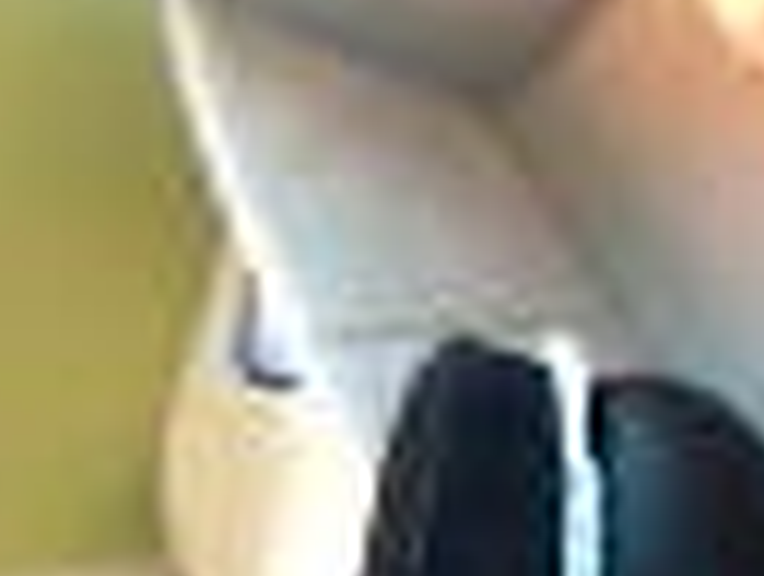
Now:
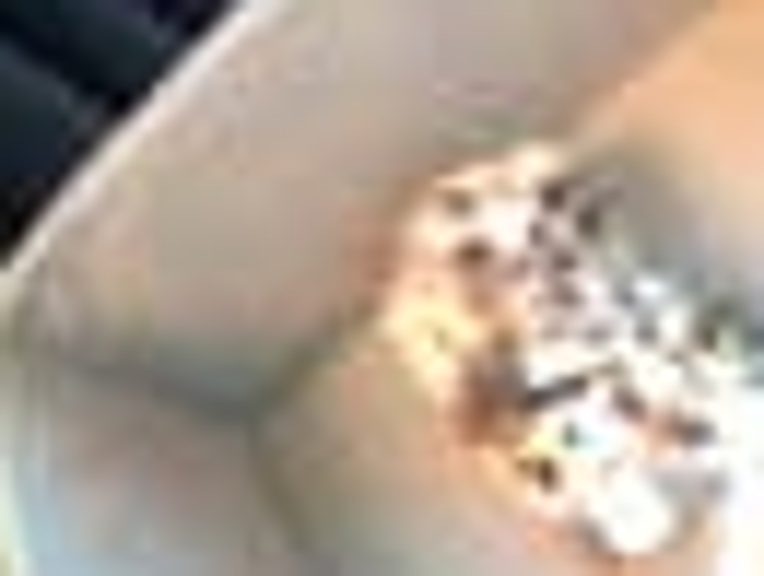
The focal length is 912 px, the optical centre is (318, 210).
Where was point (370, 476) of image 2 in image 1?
[663, 153]
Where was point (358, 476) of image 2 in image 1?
[647, 155]
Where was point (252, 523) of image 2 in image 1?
[517, 216]
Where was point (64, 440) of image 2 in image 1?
[291, 112]
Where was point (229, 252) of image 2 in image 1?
out of view
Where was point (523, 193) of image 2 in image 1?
out of view
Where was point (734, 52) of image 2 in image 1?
out of view
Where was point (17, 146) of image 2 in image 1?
out of view
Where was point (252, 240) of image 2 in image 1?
out of view
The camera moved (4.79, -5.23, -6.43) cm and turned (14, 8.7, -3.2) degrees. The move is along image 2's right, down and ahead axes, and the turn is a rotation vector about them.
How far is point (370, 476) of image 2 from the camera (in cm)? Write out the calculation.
Match in image 1: (663, 153)
Lens distortion: too large to triangulate
Depth: about 38.7 cm
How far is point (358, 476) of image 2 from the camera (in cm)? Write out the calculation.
Match in image 1: (647, 155)
Lens distortion: too large to triangulate
Depth: about 39.0 cm
